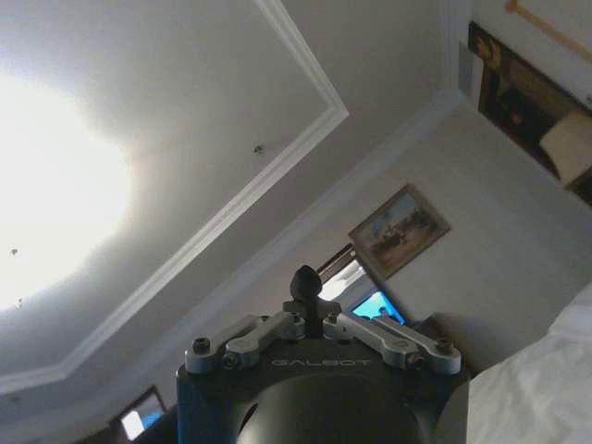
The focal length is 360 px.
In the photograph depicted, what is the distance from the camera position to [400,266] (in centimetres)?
316.4

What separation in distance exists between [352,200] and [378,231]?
0.384 metres

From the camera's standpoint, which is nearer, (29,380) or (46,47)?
(46,47)

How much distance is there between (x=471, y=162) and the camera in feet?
10.098

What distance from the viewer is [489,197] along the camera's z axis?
117.37 inches

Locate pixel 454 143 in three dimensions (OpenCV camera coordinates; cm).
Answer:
(142.0, -70.6, 314.3)

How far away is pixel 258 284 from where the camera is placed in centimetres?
352.0

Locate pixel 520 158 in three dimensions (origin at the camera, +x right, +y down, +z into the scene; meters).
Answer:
(1.859, -0.538, 2.922)

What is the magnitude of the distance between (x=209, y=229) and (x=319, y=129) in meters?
1.096

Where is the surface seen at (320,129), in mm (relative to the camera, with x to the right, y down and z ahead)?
(202, -669, 2557)

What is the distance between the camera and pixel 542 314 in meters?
2.719

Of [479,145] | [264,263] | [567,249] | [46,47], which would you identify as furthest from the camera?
[264,263]

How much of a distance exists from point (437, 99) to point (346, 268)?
5.553 feet

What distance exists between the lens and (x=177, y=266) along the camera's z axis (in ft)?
9.249

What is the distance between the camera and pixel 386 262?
126.79 inches

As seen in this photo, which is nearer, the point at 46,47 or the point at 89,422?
the point at 46,47

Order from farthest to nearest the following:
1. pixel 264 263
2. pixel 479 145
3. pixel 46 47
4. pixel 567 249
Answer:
pixel 264 263, pixel 479 145, pixel 567 249, pixel 46 47

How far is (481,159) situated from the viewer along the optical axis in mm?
3047

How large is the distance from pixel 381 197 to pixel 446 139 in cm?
75.2

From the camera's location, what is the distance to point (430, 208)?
3127mm

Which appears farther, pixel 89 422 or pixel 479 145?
pixel 89 422

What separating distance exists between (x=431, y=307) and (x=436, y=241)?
21.77 inches

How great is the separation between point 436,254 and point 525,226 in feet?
2.349
